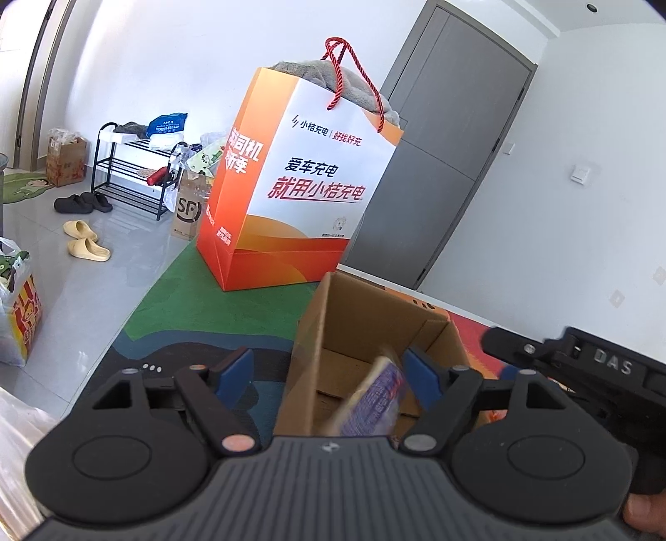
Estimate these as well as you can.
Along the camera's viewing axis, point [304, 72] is 27.7cm out.
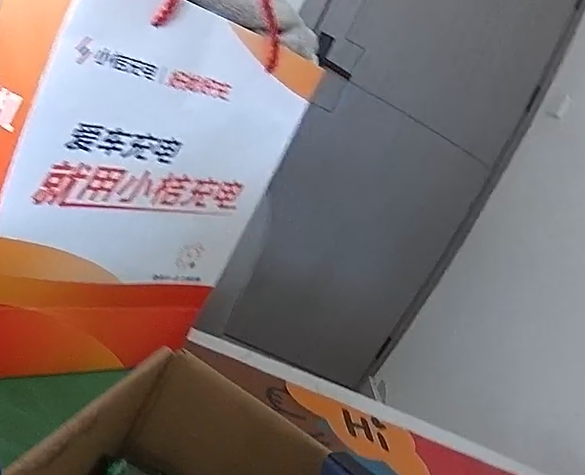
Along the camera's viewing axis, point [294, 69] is 38.4cm out.
